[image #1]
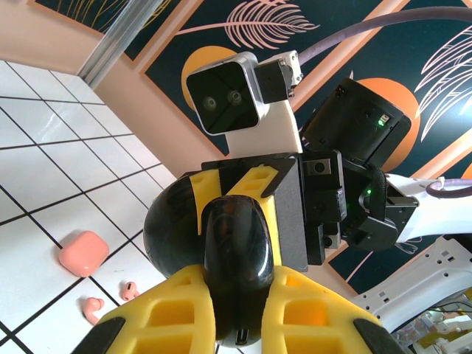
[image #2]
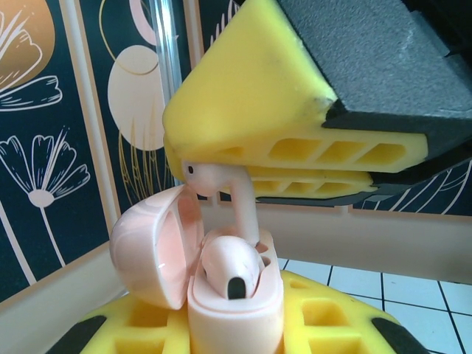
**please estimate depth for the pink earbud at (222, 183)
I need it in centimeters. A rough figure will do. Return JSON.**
{"result_cm": 8}

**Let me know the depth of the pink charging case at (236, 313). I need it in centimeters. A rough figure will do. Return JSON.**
{"result_cm": 6}

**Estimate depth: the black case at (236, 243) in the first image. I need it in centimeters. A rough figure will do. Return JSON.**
{"result_cm": 8}

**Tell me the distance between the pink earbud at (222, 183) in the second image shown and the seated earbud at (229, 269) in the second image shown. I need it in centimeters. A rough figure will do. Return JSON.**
{"result_cm": 2}

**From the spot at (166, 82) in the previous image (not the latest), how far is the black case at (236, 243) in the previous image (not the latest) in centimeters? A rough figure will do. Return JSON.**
{"result_cm": 76}

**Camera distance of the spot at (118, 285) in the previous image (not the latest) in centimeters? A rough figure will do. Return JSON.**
{"result_cm": 37}

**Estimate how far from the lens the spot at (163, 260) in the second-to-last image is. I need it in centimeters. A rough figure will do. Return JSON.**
{"result_cm": 13}

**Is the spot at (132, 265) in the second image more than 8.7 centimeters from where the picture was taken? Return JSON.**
{"result": false}

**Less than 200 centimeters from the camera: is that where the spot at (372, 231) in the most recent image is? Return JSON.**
{"result": true}

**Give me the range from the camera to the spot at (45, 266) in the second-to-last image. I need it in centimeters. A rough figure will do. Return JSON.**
{"result_cm": 31}

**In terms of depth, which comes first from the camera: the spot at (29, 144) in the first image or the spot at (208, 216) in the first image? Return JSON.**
{"result": "spot at (208, 216) in the first image"}

